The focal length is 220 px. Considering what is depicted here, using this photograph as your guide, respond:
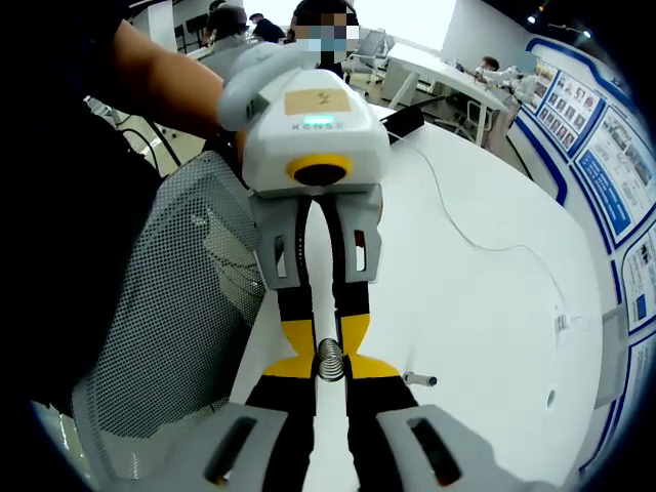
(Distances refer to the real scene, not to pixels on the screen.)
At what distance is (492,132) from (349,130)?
261.7 centimetres

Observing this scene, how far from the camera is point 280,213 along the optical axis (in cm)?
13.0

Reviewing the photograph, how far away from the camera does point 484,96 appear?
1133 millimetres

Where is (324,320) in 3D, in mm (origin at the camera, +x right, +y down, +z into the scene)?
(-9, 81, 248)

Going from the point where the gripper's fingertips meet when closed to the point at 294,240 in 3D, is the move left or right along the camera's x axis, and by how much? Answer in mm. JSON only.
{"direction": "left", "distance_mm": 27}

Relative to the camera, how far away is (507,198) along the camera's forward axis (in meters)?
0.406

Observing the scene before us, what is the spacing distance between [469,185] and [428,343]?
0.364m

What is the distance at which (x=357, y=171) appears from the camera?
9.3 cm

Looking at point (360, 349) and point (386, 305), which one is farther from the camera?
point (386, 305)

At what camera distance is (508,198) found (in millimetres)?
407

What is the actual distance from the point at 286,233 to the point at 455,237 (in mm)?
306

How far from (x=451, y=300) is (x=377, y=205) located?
220mm

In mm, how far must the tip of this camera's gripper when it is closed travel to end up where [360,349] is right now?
124

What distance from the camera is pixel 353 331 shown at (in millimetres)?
139

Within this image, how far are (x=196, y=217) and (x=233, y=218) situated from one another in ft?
0.153

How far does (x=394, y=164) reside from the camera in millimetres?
392

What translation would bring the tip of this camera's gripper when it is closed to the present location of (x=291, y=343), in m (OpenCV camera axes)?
(-0.031, 0.001, 0.010)

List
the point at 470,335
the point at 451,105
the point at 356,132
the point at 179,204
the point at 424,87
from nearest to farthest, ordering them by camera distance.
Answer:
the point at 356,132
the point at 179,204
the point at 470,335
the point at 451,105
the point at 424,87

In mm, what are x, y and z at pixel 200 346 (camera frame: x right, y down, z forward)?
(-160, 115, 208)

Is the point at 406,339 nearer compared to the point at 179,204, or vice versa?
the point at 179,204

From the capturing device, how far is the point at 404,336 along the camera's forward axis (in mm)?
245

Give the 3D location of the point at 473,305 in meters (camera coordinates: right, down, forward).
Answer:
(0.213, 0.082, 0.269)

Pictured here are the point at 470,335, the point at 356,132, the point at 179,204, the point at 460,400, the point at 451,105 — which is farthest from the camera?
the point at 451,105

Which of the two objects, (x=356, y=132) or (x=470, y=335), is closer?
(x=356, y=132)

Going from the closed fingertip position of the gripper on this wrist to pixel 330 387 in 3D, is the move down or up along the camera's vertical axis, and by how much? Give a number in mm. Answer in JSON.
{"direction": "down", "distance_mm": 93}

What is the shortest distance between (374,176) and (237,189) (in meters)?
0.163

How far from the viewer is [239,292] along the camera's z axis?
0.856 feet
